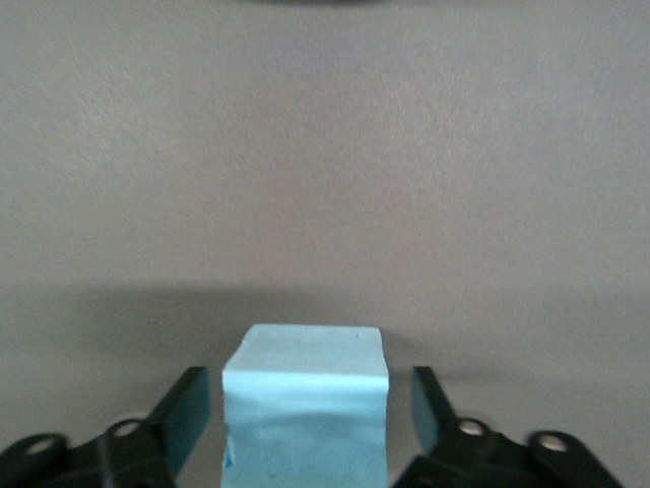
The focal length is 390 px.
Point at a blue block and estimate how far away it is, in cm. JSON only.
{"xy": [306, 386], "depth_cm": 13.4}
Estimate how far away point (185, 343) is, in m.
0.196
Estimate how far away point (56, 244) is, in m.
0.192
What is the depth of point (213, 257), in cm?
19.2
